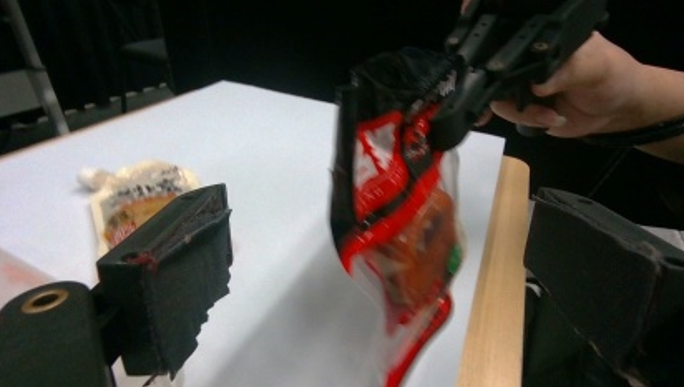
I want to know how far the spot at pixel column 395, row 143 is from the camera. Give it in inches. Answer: 6.1
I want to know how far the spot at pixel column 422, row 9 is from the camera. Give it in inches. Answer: 40.9
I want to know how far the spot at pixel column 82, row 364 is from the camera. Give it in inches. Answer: 1.9
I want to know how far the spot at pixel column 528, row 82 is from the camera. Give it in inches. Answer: 7.5
